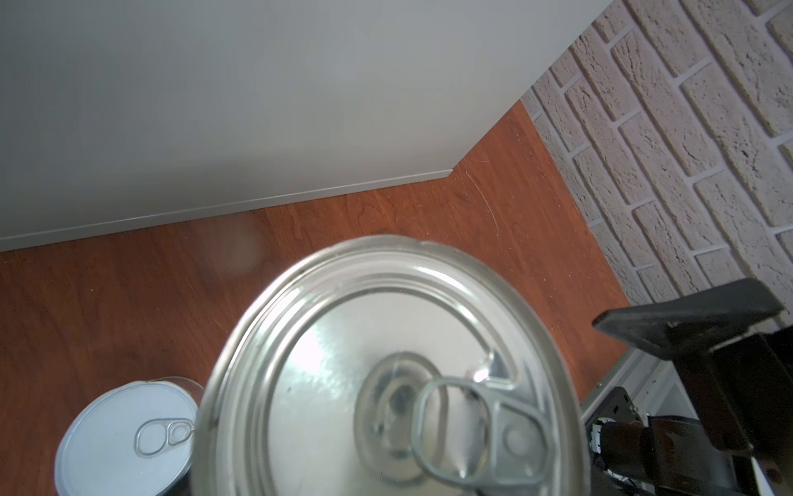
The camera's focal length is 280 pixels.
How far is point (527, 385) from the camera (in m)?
0.064
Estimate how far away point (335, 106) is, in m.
0.226
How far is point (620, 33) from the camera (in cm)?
49.5
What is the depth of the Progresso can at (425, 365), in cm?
6.7
